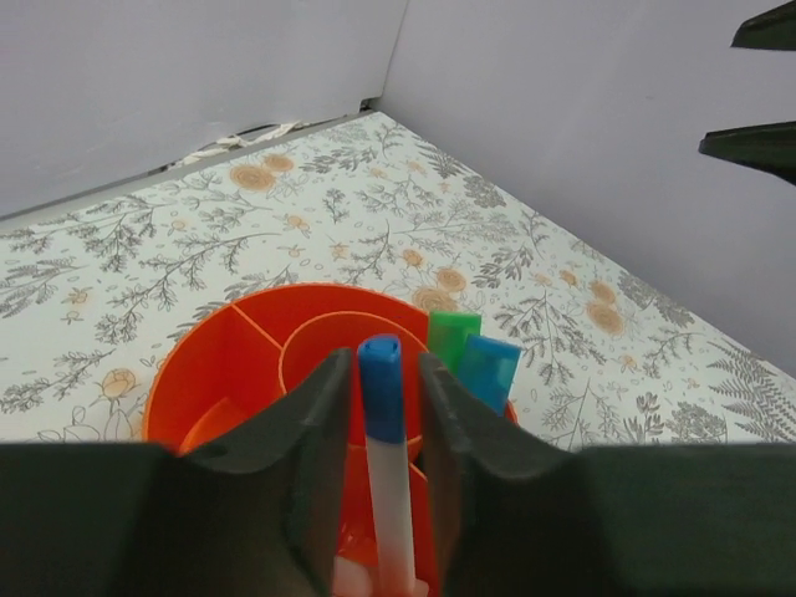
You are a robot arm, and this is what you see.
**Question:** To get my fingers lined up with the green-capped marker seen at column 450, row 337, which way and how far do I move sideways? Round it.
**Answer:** 3 cm right

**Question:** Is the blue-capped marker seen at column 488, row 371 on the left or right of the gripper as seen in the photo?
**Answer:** right

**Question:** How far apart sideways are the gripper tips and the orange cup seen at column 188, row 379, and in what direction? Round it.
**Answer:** 8 cm left

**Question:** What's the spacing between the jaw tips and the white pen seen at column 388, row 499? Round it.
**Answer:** 4 cm

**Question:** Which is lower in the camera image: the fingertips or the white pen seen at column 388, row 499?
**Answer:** the white pen seen at column 388, row 499

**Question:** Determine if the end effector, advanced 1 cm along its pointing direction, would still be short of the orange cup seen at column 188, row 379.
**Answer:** yep

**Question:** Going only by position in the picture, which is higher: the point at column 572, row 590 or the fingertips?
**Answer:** the fingertips

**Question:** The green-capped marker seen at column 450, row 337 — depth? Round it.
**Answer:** 22 cm

